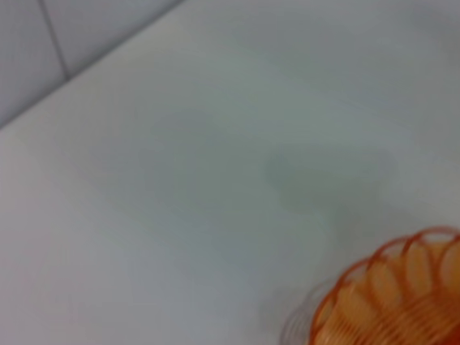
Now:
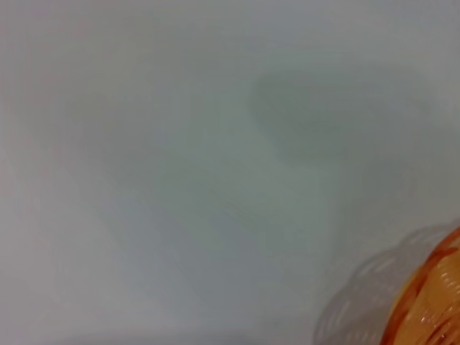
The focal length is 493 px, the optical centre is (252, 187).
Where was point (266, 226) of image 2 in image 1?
[271, 275]
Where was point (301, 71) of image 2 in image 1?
[298, 168]
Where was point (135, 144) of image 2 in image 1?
[182, 216]
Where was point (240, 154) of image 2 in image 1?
[254, 224]
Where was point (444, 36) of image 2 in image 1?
[399, 145]
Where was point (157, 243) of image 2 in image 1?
[197, 284]
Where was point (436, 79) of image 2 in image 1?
[393, 176]
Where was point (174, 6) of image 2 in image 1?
[210, 119]
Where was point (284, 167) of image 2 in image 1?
[284, 234]
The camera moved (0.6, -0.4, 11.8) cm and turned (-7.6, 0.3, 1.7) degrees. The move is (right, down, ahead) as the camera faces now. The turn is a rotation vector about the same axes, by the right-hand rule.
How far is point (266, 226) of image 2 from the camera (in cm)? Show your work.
Same point in image 1: (271, 275)
Lens distortion: small
Corrected for the turn = (271, 275) rotated by (7.6, -0.3, -1.7) degrees = (270, 208)
Shift in y = 208 - 226 = -18 px
Pixels from centre = 208 - 187 = 21 px
Depth = (focal length * move down - pixels from centre * move ahead) / shift = (493 * (-0.4) - 21 * 11.8) / (-18) = (-197.2 - 247.8) / (-18) = -445 / (-18) = 24.7 cm
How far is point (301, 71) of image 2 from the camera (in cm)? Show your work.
Same point in image 1: (298, 168)
Lens distortion: small
Corrected for the turn = (298, 168) rotated by (7.6, -0.3, -1.7) degrees = (294, 100)
Shift in y = 100 - 71 = 29 px
Pixels from centre = 100 - 187 = -87 px
Depth = (focal length * move down - pixels from centre * move ahead) / shift = (493 * (-0.4) - (-87) * 11.8) / 29 = (-197.2 - (-1026.6)) / 29 = 829.4 / 29 = 28.6 cm
